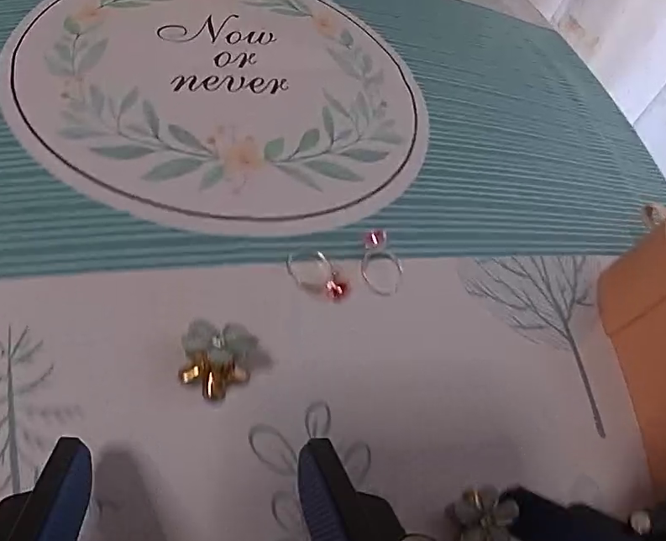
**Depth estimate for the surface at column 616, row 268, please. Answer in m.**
Roughly 0.228 meters.

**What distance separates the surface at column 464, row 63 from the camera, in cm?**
Roughly 30.4 centimeters.

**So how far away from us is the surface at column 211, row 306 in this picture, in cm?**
Roughly 15.9 centimeters.

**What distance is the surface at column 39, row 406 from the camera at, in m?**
Roughly 0.123 meters.

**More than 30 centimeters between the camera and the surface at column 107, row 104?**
No.

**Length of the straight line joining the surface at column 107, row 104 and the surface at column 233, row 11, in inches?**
Roughly 4.1 inches.

